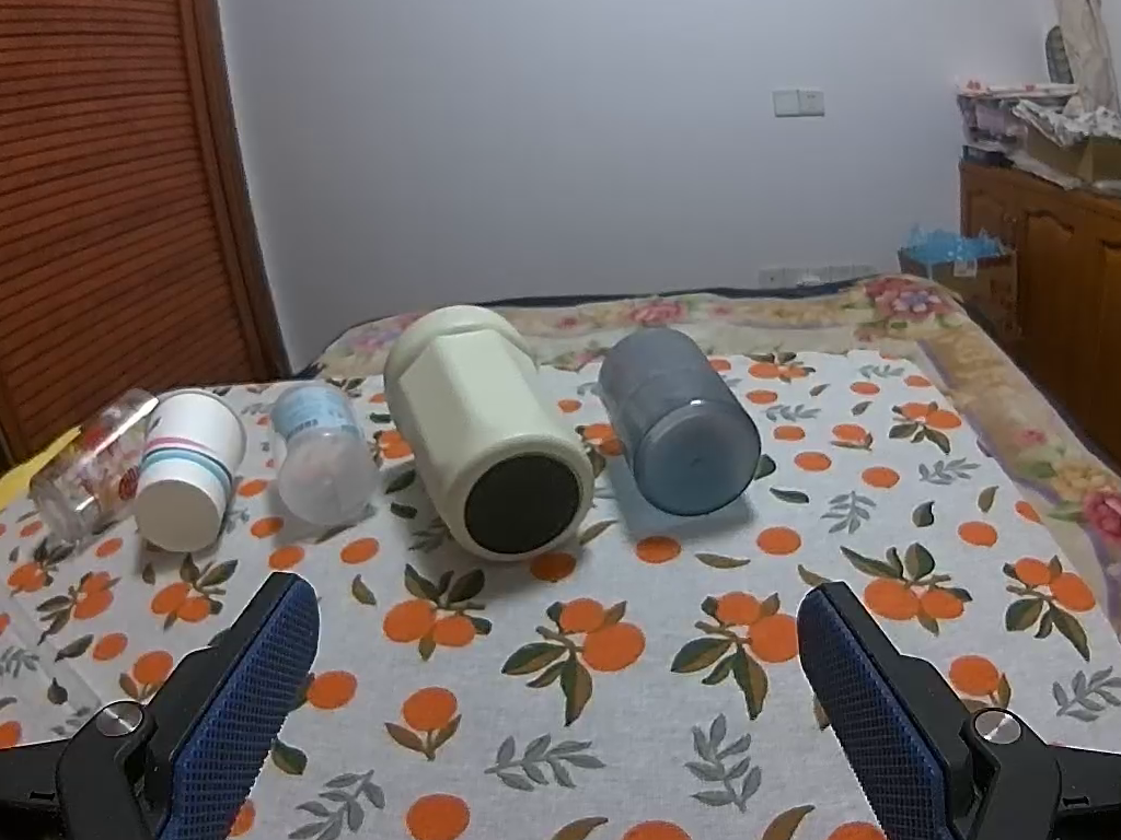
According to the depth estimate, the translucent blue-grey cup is 30.0 cm from the camera.
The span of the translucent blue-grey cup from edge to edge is 5.7 cm.
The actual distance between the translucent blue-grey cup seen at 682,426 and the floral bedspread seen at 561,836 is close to 18.3 cm.
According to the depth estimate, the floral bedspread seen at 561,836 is 17.5 cm from the camera.
